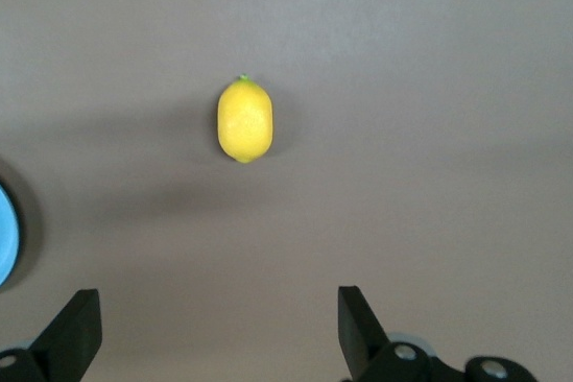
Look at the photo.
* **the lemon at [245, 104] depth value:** 16.0 in
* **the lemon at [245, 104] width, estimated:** 2.2 in
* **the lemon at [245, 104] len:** 3.6 in
